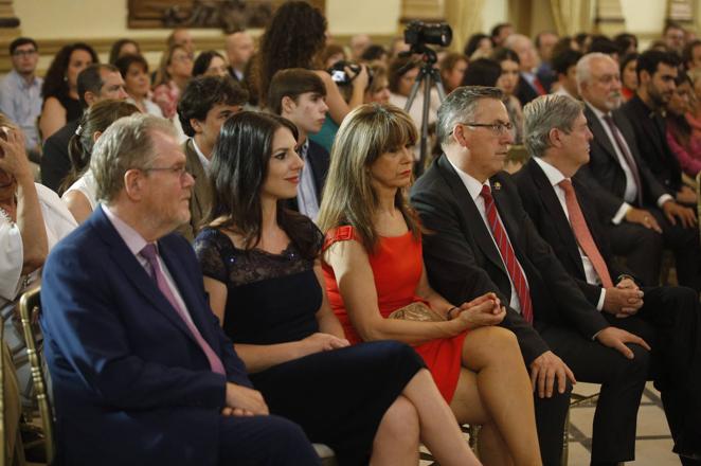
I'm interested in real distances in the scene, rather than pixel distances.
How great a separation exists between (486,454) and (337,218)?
0.76 meters

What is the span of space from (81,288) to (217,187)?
2.20 feet

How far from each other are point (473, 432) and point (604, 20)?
9544mm

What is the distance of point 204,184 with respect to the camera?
11.4 ft

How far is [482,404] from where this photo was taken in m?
2.91

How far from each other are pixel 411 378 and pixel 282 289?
15.7 inches

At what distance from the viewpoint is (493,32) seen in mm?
10148

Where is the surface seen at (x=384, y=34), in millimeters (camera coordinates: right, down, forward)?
(323, -1866, 10219)

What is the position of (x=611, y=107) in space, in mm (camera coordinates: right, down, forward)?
(1243, -598, 5180)

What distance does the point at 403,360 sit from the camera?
2.57m

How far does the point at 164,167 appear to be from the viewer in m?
2.35

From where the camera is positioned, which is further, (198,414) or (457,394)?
(457,394)

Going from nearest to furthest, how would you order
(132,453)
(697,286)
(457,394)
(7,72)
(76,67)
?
(132,453)
(457,394)
(697,286)
(76,67)
(7,72)

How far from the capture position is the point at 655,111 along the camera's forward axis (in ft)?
18.3

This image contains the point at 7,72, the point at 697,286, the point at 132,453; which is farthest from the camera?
the point at 7,72

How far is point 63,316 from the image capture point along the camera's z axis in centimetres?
218

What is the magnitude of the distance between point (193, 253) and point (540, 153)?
5.36ft

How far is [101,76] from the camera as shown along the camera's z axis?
15.1 feet

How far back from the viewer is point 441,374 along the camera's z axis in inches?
114

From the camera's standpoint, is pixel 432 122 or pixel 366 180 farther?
pixel 432 122

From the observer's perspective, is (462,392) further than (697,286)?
No

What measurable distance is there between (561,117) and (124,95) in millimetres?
1925

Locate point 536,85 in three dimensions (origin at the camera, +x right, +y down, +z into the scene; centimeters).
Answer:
(141, -112, 823)
